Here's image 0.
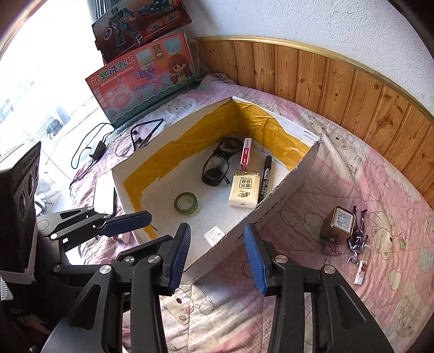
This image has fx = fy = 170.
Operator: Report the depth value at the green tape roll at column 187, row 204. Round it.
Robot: About 13 inches
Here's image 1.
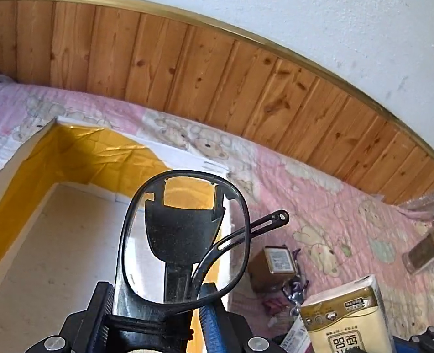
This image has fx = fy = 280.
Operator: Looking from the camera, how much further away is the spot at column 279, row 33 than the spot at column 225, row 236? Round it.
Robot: About 15 inches
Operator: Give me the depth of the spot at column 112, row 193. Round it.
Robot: About 15 inches
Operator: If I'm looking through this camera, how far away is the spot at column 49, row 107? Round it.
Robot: About 19 inches
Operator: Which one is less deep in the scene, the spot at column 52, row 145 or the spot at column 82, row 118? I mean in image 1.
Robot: The spot at column 52, row 145
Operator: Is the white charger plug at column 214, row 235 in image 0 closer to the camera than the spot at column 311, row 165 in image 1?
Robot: Yep
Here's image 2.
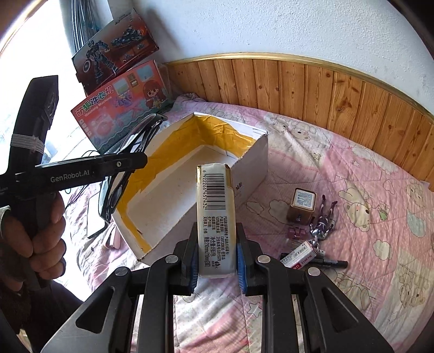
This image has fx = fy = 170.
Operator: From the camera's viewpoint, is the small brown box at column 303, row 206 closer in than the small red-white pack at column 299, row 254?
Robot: Nope
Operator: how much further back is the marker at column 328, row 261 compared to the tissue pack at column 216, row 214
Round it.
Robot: About 5 inches
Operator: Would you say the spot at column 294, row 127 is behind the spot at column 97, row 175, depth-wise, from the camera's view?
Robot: Yep
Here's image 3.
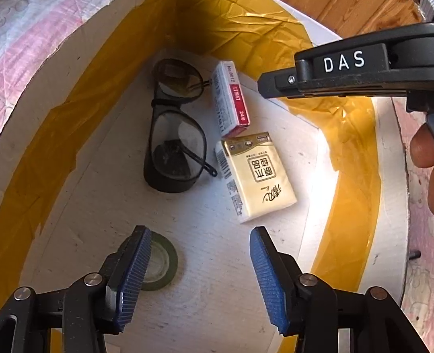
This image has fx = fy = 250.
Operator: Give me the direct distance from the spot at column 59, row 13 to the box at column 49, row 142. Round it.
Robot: About 10 inches
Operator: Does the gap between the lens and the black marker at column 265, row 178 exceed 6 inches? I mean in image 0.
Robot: Yep
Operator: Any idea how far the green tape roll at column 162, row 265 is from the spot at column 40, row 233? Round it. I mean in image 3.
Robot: About 4 inches
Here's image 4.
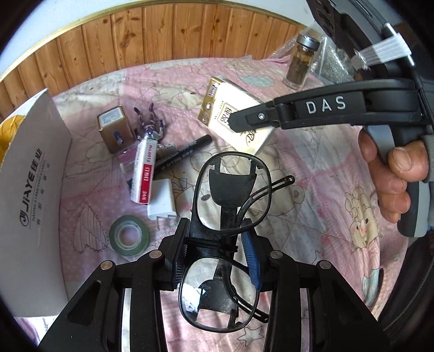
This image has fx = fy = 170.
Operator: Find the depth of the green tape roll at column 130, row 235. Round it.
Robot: About 6 inches
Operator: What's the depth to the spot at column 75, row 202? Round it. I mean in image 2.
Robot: About 19 inches
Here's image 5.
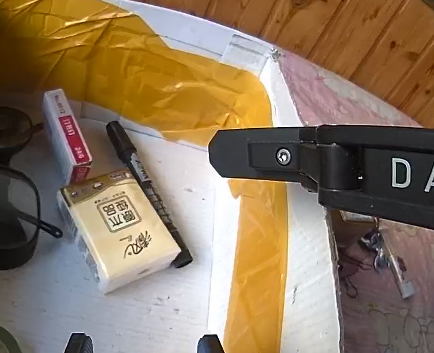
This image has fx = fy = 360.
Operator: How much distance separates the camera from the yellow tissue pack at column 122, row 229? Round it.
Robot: About 8 inches
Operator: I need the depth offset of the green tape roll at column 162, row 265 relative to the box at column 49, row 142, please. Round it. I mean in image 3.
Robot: About 2 inches
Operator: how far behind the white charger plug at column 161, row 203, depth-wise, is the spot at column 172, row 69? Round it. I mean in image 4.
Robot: About 8 inches
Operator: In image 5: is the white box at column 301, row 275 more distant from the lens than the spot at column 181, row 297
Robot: Nope
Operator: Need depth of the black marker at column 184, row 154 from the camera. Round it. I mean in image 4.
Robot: About 9 inches
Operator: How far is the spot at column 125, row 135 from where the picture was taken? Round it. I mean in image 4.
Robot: About 9 inches
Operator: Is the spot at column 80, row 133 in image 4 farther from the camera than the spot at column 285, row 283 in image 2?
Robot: Yep
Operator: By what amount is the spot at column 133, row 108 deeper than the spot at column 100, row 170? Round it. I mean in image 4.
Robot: About 3 inches
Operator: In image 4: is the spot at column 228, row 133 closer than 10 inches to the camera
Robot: Yep
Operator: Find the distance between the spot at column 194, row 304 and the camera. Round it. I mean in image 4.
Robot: About 3 inches
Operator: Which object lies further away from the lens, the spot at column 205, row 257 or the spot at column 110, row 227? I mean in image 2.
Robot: The spot at column 110, row 227
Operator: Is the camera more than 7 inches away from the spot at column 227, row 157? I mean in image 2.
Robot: Yep
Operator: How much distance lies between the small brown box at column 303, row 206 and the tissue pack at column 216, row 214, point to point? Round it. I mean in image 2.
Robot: About 9 inches
